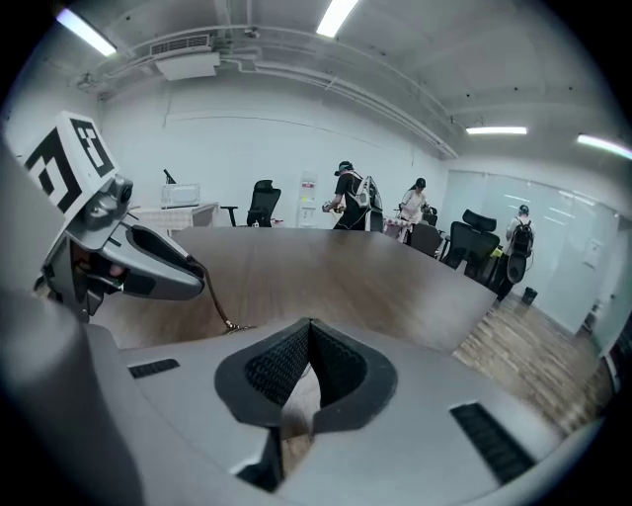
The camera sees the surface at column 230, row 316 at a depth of 0.22 m.
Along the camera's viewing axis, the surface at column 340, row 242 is 0.66 m out.
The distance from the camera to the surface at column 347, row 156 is 2.45 m.
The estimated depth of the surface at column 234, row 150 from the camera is 1.91 m.
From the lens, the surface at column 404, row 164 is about 2.84 m away.
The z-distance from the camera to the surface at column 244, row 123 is 1.80 m.
